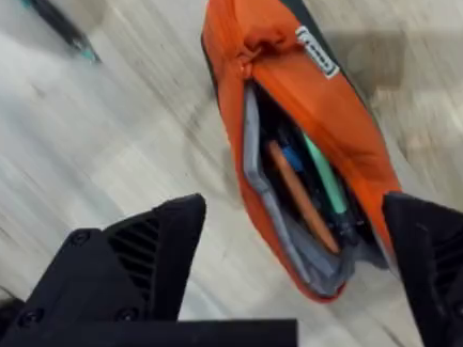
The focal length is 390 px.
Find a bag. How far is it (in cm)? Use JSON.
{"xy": [315, 176], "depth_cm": 29.3}
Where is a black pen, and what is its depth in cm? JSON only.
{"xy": [59, 24], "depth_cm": 28.7}
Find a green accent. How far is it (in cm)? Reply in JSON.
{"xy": [333, 189], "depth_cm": 29.3}
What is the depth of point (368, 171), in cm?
23.3
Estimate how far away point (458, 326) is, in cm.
10.5
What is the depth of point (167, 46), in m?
0.30
